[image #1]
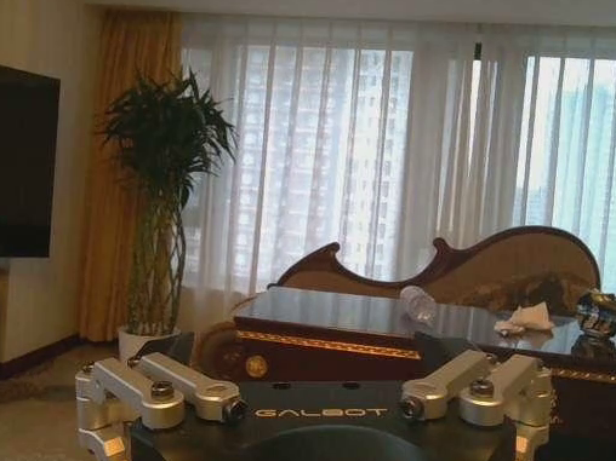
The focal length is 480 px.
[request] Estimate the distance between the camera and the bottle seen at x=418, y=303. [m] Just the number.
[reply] 1.11
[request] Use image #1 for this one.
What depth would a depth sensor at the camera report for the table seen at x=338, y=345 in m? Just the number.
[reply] 0.95
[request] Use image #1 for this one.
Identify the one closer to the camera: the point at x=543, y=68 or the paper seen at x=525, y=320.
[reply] paper seen at x=525, y=320
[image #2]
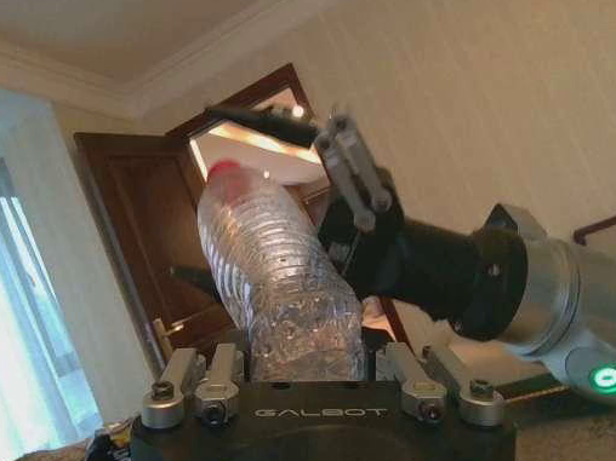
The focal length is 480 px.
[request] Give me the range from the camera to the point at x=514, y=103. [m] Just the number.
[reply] 2.32
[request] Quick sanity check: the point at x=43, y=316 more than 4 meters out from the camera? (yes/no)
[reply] no
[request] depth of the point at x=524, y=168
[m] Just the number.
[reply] 2.33
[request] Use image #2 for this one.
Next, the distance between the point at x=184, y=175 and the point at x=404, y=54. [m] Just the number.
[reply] 1.34
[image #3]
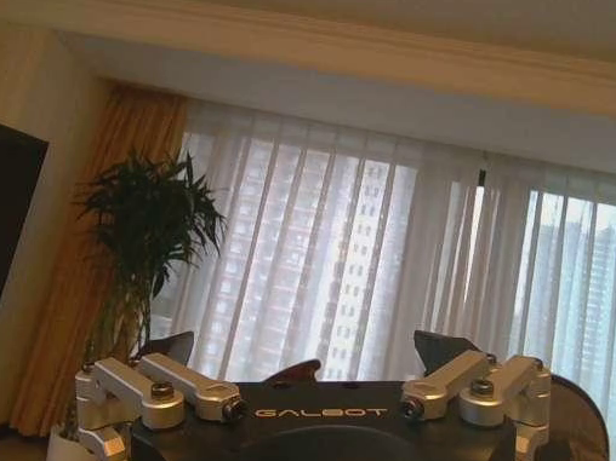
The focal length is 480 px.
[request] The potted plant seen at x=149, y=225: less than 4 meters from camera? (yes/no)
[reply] yes
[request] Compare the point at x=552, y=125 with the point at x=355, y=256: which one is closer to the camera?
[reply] point at x=552, y=125
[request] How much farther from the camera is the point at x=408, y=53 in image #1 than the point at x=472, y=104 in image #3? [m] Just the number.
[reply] 0.79
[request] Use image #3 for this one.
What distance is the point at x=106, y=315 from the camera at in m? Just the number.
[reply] 2.13
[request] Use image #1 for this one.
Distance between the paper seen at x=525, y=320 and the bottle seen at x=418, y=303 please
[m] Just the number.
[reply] 0.23
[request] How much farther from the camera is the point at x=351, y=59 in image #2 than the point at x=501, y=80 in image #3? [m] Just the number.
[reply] 0.36
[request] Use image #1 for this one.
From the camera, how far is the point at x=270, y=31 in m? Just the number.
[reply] 3.08
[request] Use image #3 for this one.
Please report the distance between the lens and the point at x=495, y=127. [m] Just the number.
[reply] 2.43
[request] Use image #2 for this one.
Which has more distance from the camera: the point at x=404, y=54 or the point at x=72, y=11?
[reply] point at x=404, y=54
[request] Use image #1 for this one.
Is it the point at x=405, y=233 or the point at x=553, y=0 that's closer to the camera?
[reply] point at x=553, y=0
